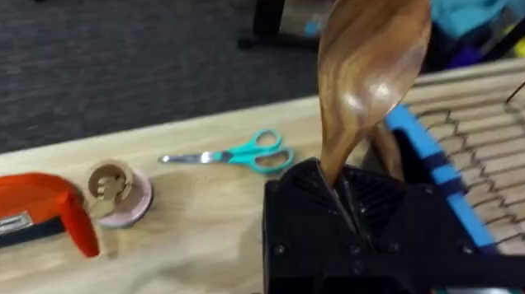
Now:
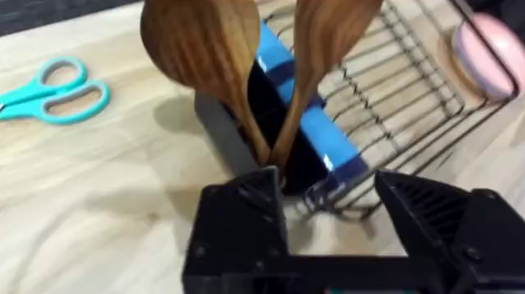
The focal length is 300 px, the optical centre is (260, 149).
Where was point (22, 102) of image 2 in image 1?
[244, 153]
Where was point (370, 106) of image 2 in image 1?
[506, 205]
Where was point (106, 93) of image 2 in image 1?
[292, 156]
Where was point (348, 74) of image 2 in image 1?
[486, 172]
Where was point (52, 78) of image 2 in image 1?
[261, 141]
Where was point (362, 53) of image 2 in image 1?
[497, 157]
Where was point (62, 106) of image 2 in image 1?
[264, 161]
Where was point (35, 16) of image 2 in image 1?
[202, 86]
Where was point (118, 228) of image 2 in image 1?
hidden
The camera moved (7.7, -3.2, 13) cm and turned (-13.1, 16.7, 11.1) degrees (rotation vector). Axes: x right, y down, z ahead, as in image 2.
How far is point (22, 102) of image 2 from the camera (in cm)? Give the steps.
Match in image 1: (244, 153)
Lens distortion: small
Corrected for the turn = (244, 153) rotated by (13.1, -16.7, -11.1) degrees = (145, 94)
Shift in x = 145 - 22 = 123 px
Pixels from centre = 145 - 260 = -115 px
Depth = (focal length * move right - pixels from centre * move ahead) / shift = (300 * 7.7 - (-115) * 13) / 123 = (2310 - (-1495)) / 123 = 3805 / 123 = 30.9 cm
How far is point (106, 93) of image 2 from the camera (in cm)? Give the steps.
Match in image 1: (292, 156)
Lens distortion: small
Corrected for the turn = (292, 156) rotated by (13.1, -16.7, -11.1) degrees = (198, 88)
Shift in x = 198 - 106 = 92 px
Pixels from centre = 198 - 260 = -62 px
Depth = (focal length * move right - pixels from centre * move ahead) / shift = (300 * 7.7 - (-62) * 13) / 92 = (2310 - (-806)) / 92 = 3116 / 92 = 33.9 cm
